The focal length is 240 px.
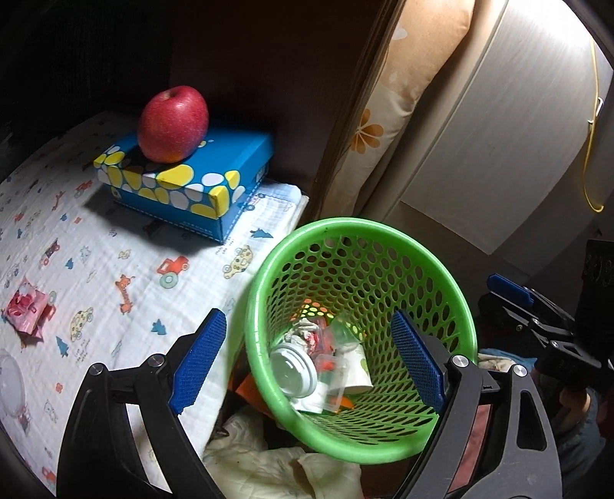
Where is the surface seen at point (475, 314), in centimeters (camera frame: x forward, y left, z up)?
(88.7, -79.1, -31.7)

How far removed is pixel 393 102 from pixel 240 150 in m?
0.432

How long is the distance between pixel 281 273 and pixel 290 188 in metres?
0.155

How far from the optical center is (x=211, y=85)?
271 millimetres

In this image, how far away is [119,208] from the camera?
0.269m

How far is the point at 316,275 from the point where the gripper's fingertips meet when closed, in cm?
20.2

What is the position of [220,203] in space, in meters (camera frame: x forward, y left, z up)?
(0.219, 0.087, 0.044)

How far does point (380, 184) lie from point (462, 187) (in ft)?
1.134

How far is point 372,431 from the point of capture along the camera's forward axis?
0.199 meters

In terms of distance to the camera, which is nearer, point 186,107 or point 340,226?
point 186,107

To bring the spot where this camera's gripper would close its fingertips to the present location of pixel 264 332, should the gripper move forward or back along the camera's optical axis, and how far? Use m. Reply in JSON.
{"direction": "forward", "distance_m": 0.051}

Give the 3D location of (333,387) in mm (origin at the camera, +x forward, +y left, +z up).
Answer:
(339, -40, -229)

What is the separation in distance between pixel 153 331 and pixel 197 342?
0.164 m

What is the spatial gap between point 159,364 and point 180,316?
0.167 meters

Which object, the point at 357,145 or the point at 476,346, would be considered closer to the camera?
the point at 476,346

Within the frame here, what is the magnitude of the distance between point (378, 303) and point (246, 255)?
0.737 ft

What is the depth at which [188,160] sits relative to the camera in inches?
9.07

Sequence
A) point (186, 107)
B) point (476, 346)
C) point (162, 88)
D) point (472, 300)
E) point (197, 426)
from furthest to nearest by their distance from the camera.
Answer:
point (472, 300) > point (162, 88) > point (476, 346) > point (186, 107) > point (197, 426)

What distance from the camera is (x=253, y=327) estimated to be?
0.176 metres

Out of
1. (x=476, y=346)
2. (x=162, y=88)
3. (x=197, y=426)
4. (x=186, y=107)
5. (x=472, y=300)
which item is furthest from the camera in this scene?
(x=472, y=300)

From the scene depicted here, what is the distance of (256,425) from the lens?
0.483 meters

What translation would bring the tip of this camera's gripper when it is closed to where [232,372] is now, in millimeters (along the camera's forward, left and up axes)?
(62, 72, -82)

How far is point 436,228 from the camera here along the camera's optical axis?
1.978 ft

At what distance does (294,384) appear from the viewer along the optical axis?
29.8 cm

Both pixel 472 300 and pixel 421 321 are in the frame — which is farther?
pixel 472 300

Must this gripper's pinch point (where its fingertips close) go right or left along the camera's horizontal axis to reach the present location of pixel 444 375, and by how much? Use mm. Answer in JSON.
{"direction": "right", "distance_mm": 48}

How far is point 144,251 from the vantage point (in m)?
0.243
